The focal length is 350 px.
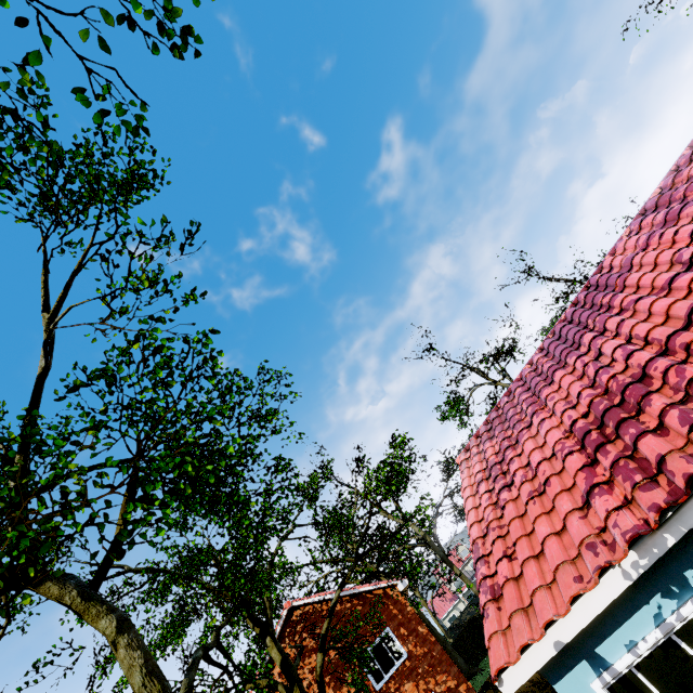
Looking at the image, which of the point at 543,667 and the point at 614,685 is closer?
the point at 614,685

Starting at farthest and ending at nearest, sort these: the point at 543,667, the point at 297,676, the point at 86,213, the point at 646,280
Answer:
the point at 297,676, the point at 86,213, the point at 646,280, the point at 543,667

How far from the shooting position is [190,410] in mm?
8469

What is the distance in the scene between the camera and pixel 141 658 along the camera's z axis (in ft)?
18.1

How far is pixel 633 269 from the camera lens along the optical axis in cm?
766

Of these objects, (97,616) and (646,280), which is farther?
(646,280)

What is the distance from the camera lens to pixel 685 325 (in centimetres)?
539

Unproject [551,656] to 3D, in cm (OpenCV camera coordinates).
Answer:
(279, 422, 471)

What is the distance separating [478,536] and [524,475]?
1.68 m

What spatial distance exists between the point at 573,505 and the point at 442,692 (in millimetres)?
16975

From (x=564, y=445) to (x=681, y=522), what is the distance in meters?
2.38

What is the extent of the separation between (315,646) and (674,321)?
2068 centimetres

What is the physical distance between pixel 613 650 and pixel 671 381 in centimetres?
383

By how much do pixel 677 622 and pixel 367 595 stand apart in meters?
17.5

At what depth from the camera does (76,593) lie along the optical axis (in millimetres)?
5938

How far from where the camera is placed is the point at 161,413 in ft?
21.5

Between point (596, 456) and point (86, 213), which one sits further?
point (86, 213)

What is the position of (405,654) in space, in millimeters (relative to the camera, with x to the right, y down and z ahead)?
(2869, 14975, 16844)

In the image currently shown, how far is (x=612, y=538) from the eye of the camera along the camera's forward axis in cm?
459

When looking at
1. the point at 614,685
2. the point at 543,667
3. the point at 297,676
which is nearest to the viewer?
the point at 614,685

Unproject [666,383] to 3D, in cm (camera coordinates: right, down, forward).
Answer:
(474, 55, 514)

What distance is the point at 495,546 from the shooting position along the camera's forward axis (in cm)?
666

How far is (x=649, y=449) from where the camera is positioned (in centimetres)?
468
